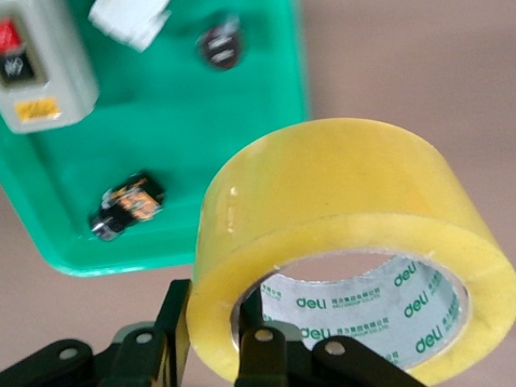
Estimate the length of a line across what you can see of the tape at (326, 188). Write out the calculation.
Actual span ≈ 9.0 cm
Edges: (198, 247), (503, 254)
Span in pixels = √((503 - 198)² + (254 - 247)²) = 305 px
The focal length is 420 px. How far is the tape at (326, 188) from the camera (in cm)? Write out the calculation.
Distance = focal length · actual span / span in pixels = 420 · 9.0 / 305 = 12.4 cm
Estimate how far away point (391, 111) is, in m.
0.352
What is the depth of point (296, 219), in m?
0.113
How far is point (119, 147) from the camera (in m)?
0.369
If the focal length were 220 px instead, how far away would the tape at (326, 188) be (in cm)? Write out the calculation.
Distance = focal length · actual span / span in pixels = 220 · 9.0 / 305 = 6.5 cm
